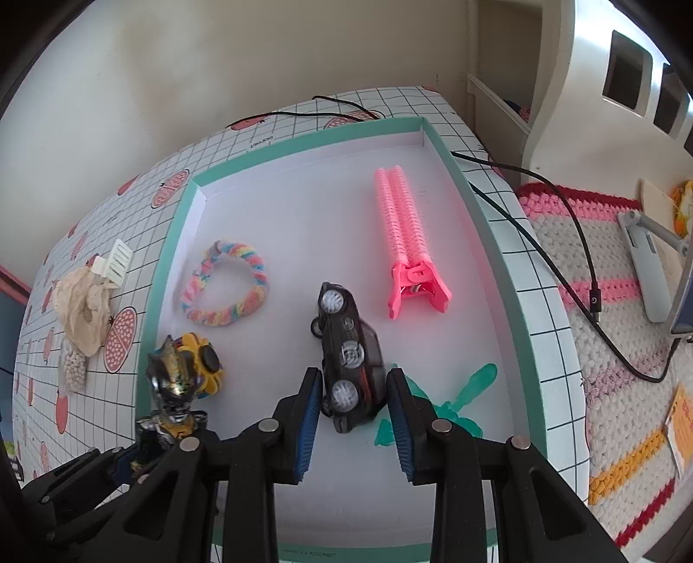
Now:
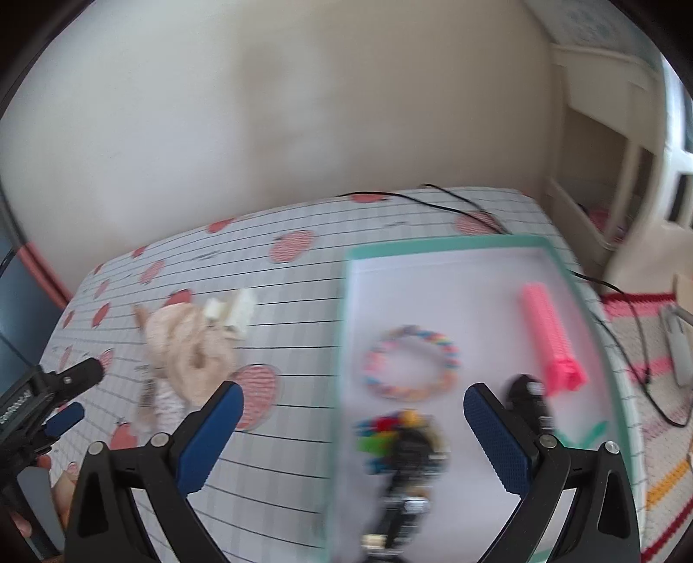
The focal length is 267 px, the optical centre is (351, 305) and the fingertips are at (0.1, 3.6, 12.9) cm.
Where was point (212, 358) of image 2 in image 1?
[94, 310]
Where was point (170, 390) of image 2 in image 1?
[71, 347]
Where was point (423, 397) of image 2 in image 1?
[225, 321]
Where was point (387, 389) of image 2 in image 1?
[193, 315]
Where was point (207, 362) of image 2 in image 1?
[92, 315]
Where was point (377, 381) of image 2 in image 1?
[187, 307]
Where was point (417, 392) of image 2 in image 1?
[216, 315]
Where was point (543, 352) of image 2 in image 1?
[388, 255]
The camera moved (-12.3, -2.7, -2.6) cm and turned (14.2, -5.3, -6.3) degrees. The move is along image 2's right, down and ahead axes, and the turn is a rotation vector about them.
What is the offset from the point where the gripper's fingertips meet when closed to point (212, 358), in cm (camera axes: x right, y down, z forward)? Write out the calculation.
Same point in image 1: (94, 310)
Lens distortion: too large to triangulate
Depth ≈ 23.0 cm
Right of the camera ≈ -13.5 cm
Down from the camera ≈ 5.1 cm
From the fingertips = (right, down, depth) − fingertips = (-13.5, 5.1, 23.0) − (0.1, 3.6, 12.9) = (-13.6, 1.5, 10.1) cm
Between the fingers? no
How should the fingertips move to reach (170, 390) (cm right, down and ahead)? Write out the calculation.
Same point in image 1: (71, 347)
Lens distortion: too large to triangulate
Depth ≈ 20.3 cm
Right of the camera ≈ -17.3 cm
Down from the camera ≈ 8.1 cm
From the fingertips = (right, down, depth) − fingertips = (-17.3, 8.1, 20.3) − (0.1, 3.6, 12.9) = (-17.4, 4.5, 7.4) cm
Between the fingers? no
